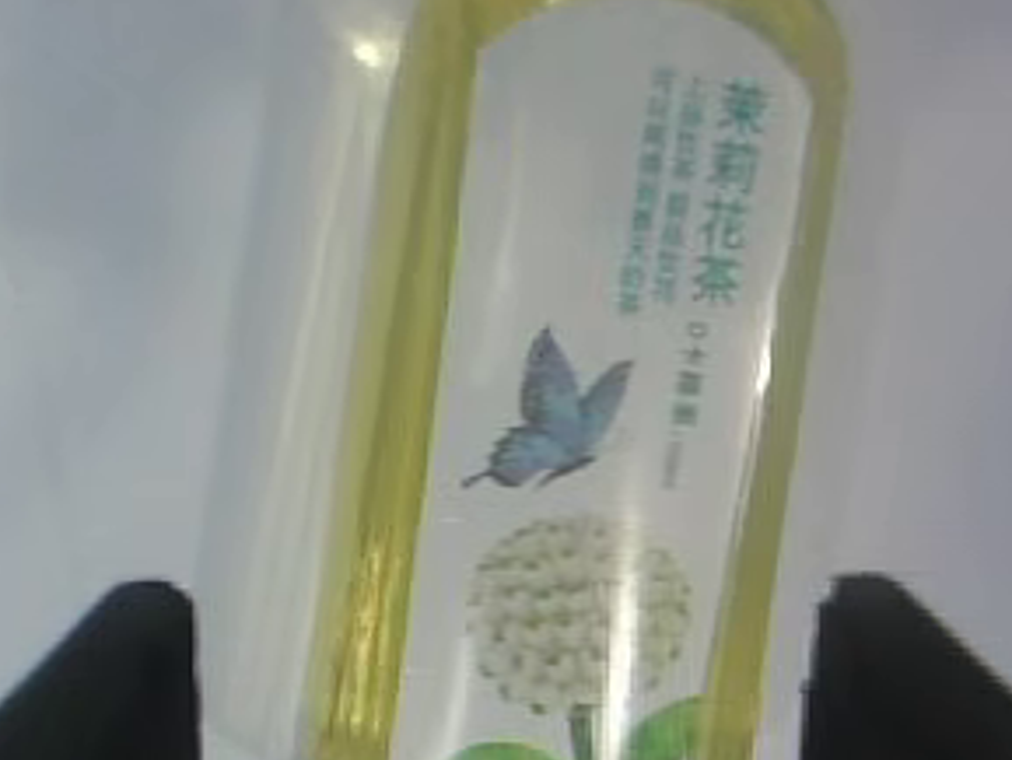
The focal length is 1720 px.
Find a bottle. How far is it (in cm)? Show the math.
Position in the image: (614, 134)
Edge pixels: (380, 183), (820, 246)
Span in the image = sqrt((820 - 380)**2 + (246 - 183)**2) = 444 px
Real span ~ 5.8 cm
Distance = focal length * real span / span in the image = 1720 * 5.8 / 444 = 22.5 cm
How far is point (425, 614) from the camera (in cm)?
21.6
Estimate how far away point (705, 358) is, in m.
0.216
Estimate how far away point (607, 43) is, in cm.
21.4
